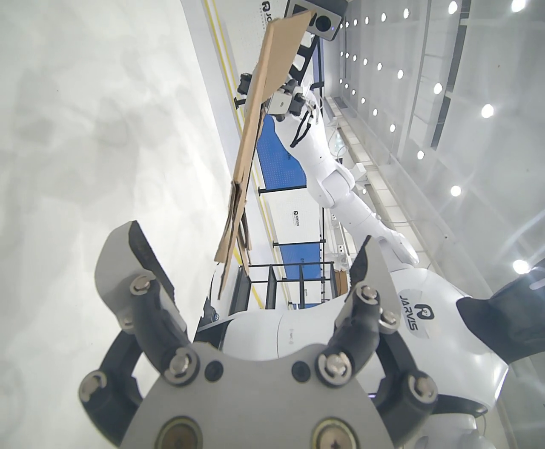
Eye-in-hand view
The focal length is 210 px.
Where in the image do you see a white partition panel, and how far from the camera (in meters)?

[296, 219], 3.99 metres

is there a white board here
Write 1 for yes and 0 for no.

1

